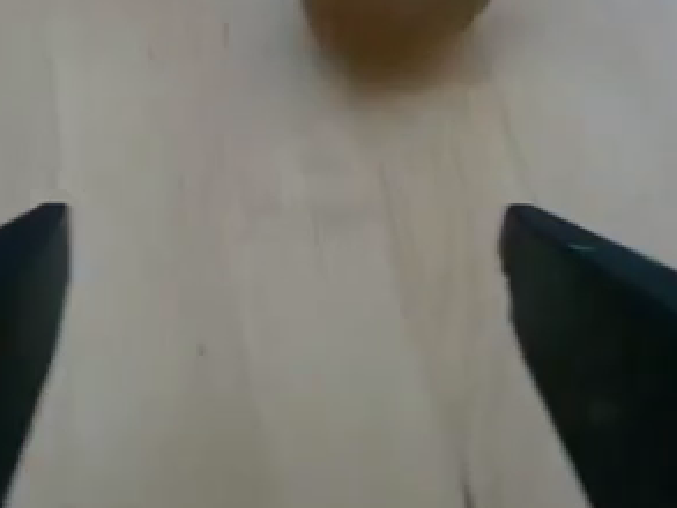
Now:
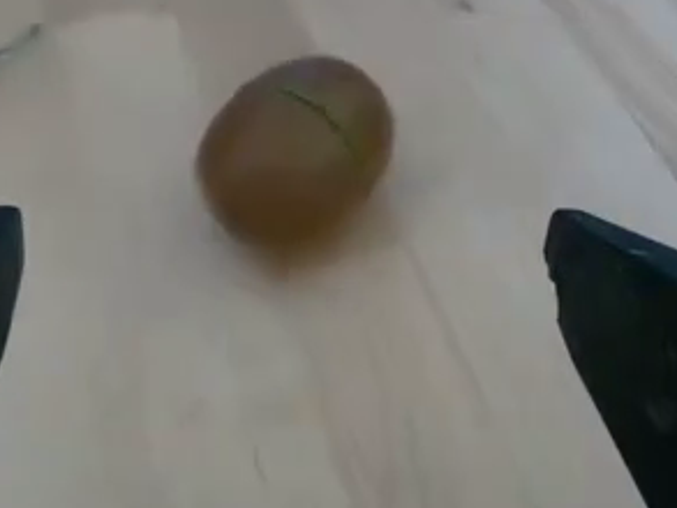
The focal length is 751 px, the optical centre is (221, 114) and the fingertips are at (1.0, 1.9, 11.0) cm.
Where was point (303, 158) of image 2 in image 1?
out of view
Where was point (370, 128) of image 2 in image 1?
out of view
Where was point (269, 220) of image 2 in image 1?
[367, 35]
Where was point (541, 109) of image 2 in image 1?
out of view
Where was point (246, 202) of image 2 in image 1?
[347, 13]
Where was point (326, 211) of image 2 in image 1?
[423, 37]
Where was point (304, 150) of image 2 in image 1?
out of view
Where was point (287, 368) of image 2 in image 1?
[359, 181]
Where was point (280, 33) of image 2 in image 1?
out of view
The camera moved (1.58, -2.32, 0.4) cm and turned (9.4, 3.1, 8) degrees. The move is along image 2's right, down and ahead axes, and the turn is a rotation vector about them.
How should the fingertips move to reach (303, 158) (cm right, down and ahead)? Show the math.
Same point in image 1: out of view, so can't triangulate
Depth by eye ≈ 21.6 cm
Right of the camera = (x - centre x) · depth / focal length = (303 - 221) · 21.6 / 751 = 2.4 cm
Down from the camera = (y - centre y) · depth / focal length = (158 - 114) · 21.6 / 751 = 1.3 cm
Offset = (right, down, depth) - fingertips = (2.4, 1.3, 21.6) - (1.0, 1.9, 11.0) = (1.4, -0.6, 10.6) cm
Between the fingers? no
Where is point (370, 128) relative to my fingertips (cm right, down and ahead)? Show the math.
Same point in image 1: out of view, so can't triangulate
Depth by eye ≈ 22.7 cm
Right of the camera = (x - centre x) · depth / focal length = (370 - 221) · 22.7 / 751 = 4.5 cm
Down from the camera = (y - centre y) · depth / focal length = (128 - 114) · 22.7 / 751 = 0.4 cm
Offset = (right, down, depth) - fingertips = (4.5, 0.4, 22.7) - (1.0, 1.9, 11.0) = (3.5, -1.5, 11.7) cm
Between the fingers? no
